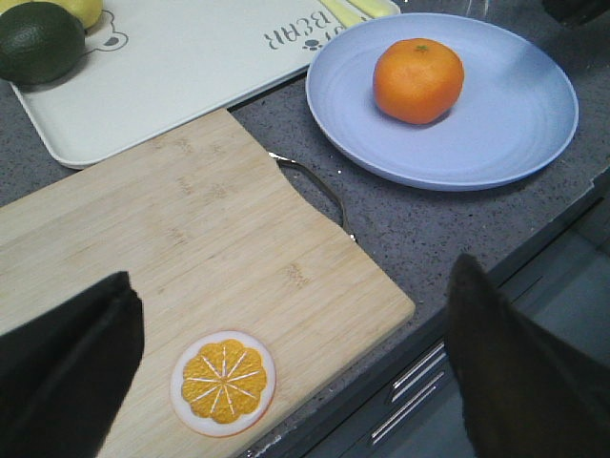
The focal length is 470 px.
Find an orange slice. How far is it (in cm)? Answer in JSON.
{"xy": [223, 377], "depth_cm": 26.4}
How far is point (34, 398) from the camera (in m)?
0.07
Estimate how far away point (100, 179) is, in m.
0.36
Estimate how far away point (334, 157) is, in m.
0.39
